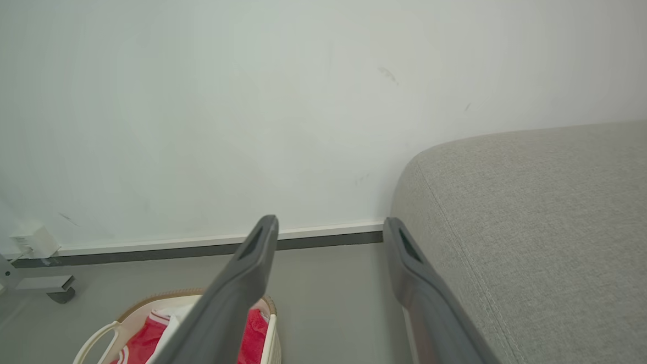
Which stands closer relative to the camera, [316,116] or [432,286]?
[432,286]

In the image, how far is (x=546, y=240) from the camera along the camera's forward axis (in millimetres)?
220

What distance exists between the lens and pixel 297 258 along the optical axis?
28.86 inches

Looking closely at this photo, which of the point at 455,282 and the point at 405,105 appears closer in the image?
the point at 455,282

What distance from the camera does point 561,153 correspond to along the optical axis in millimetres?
316

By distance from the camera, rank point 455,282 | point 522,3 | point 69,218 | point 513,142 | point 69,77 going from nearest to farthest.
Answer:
1. point 455,282
2. point 513,142
3. point 522,3
4. point 69,77
5. point 69,218

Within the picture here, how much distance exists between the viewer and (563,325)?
0.16 meters

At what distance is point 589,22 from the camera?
0.46 metres

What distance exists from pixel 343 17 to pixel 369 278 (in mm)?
551

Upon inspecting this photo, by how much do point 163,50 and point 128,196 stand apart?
39.3cm

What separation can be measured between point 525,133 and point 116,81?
0.76 meters

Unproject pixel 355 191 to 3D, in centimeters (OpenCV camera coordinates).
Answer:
(7.9, 2.3, 66.2)

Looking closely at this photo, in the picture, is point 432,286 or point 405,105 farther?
point 405,105

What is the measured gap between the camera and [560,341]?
0.514 feet

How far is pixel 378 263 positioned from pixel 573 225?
1.606 feet

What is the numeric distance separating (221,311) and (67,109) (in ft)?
2.56

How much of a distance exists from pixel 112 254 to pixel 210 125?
0.57 m

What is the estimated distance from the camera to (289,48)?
20.42 inches

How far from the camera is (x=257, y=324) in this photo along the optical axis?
447 mm

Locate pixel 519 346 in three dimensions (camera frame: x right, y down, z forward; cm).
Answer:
(14.0, 11.7, 17.0)

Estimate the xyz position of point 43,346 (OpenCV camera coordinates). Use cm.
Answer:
(-68.3, 39.6, 59.2)

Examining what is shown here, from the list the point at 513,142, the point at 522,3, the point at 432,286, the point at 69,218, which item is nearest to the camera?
the point at 432,286

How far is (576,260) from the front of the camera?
0.19 meters
